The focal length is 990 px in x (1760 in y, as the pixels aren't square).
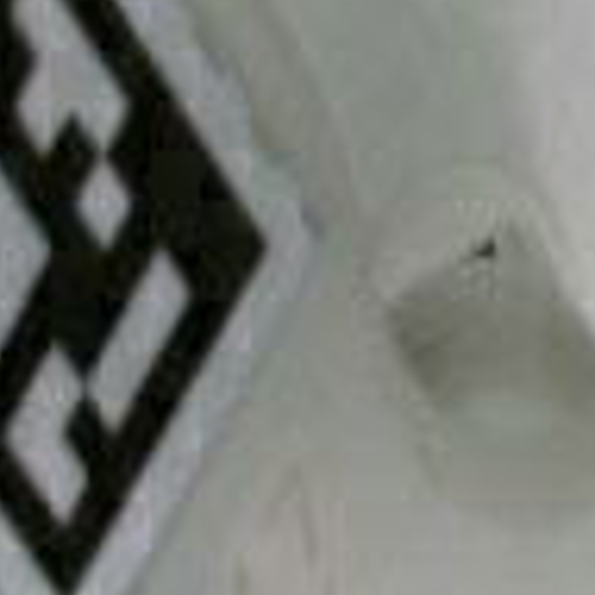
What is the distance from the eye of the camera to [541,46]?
17.0cm

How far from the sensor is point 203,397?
0.06 m

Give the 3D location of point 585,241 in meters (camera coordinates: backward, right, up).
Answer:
(-0.173, 0.052, 0.006)

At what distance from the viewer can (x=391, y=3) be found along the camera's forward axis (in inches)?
6.81

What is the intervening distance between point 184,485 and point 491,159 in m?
0.12

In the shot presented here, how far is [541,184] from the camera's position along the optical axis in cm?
17.2

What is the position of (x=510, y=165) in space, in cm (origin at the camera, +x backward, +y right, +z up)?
(-17.3, 3.8, 1.3)

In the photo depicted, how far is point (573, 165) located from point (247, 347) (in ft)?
0.40

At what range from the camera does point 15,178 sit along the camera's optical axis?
6.3cm

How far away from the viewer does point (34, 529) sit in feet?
0.22

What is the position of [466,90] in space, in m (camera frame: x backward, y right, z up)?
(-0.173, 0.030, 0.021)

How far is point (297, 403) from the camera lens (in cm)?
6.5

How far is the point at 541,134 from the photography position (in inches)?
6.76

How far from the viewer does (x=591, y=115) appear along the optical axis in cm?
17.0
